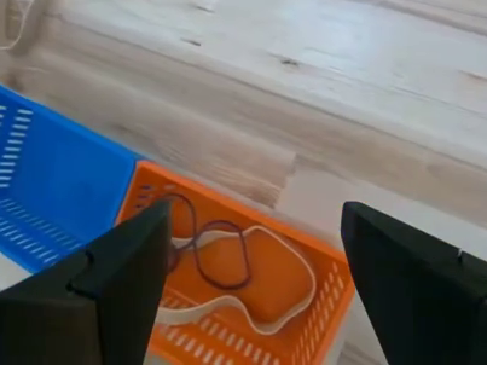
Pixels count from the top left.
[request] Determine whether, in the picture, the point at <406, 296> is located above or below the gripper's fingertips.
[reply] below
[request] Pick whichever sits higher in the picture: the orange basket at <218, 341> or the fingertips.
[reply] the fingertips
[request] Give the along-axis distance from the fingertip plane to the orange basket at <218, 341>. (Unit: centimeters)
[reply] 11.5
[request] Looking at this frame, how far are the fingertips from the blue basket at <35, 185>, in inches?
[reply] 11.7
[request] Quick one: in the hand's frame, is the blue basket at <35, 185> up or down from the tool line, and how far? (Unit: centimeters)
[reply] 9.6 down
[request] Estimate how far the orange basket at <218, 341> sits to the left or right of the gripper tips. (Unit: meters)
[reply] 0.013 to the left
